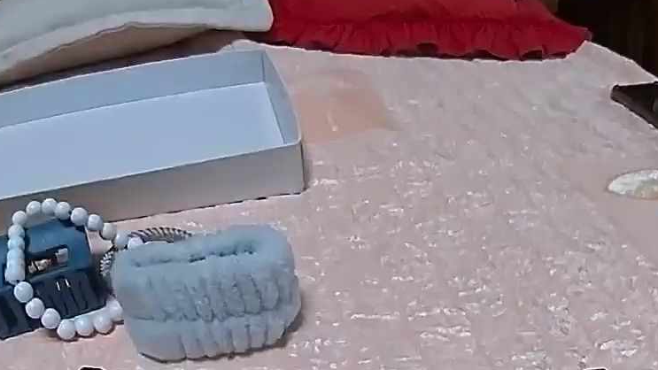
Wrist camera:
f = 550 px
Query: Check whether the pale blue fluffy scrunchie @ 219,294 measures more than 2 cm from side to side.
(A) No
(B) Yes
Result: B
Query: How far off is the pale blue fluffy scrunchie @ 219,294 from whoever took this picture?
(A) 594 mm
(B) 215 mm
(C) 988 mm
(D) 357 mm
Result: B
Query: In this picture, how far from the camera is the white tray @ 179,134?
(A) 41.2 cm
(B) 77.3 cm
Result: A
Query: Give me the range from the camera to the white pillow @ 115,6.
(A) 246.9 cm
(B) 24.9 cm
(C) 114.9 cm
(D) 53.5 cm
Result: D
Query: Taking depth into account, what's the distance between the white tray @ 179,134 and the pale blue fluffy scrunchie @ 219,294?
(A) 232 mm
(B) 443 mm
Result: A
